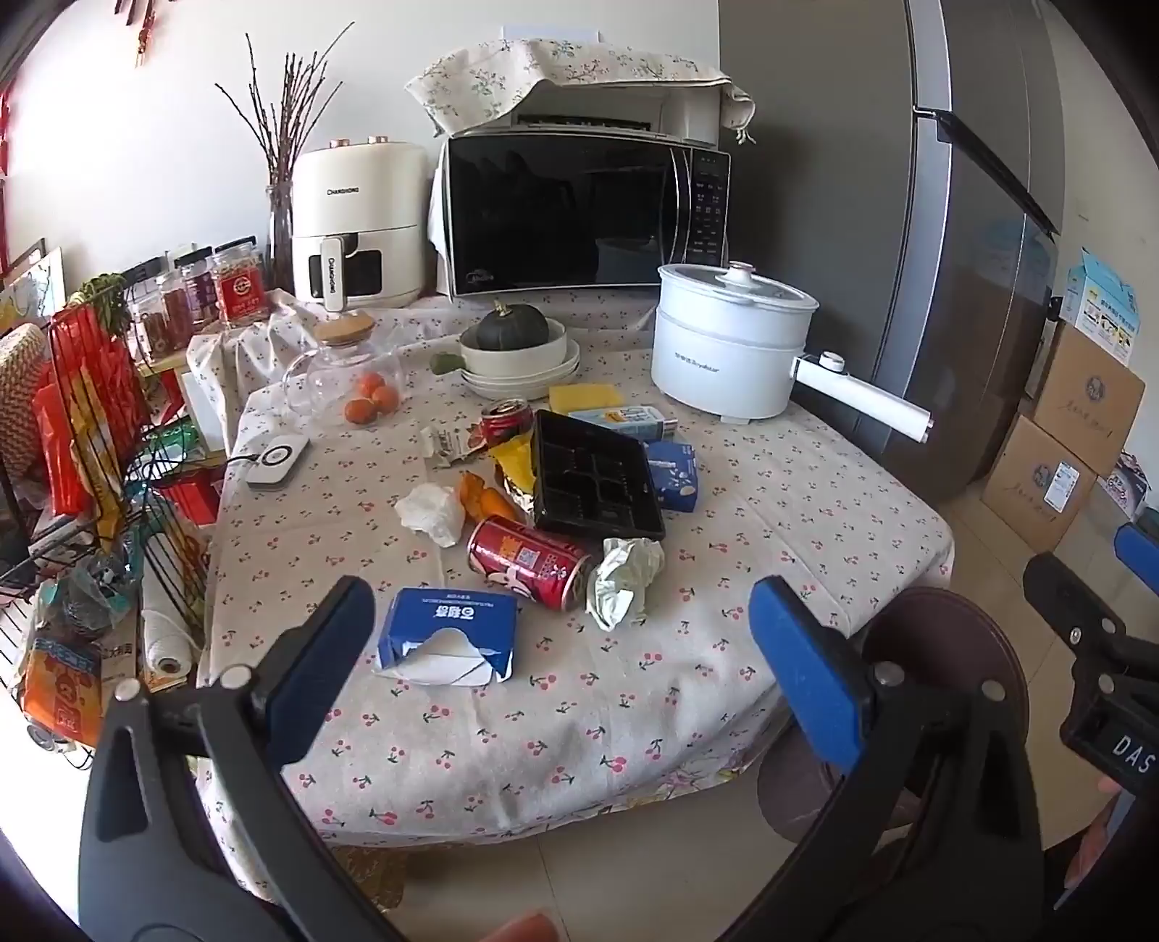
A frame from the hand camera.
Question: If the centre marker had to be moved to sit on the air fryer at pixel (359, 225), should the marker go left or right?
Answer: left

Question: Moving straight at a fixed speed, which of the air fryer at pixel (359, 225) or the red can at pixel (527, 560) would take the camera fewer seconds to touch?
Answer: the red can

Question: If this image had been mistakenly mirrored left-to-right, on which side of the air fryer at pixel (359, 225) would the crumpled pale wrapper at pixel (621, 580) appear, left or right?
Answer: left

